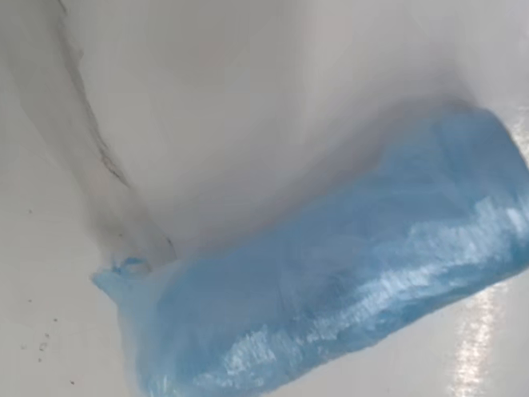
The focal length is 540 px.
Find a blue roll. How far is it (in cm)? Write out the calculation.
Position in the image: (240, 317)
Edge pixels: (299, 210), (363, 347)
Span in pixels = √((363 − 299)² + (347 − 210)²) = 151 px
True span ≈ 3.4 cm
Distance from the camera = focal length × true span ÷ span in pixels = 540 × 3.4 ÷ 151 = 12.2 cm
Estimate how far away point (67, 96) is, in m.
0.15
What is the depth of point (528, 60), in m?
0.13
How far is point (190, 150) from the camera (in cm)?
14.7
